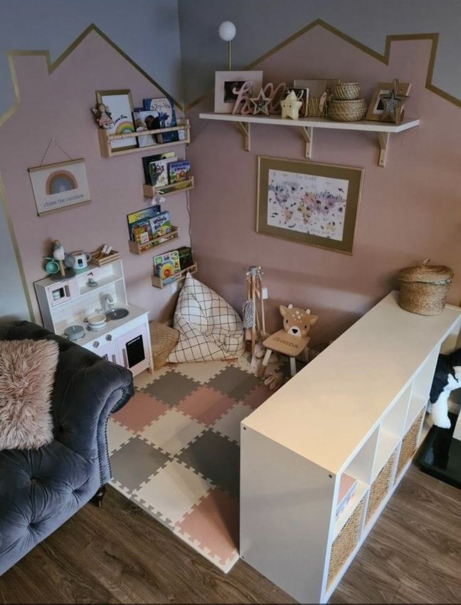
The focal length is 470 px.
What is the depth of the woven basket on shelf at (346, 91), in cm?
226.4
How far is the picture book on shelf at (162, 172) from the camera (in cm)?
311.7
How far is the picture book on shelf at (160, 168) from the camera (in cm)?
308.6
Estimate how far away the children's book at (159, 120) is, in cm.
304.3
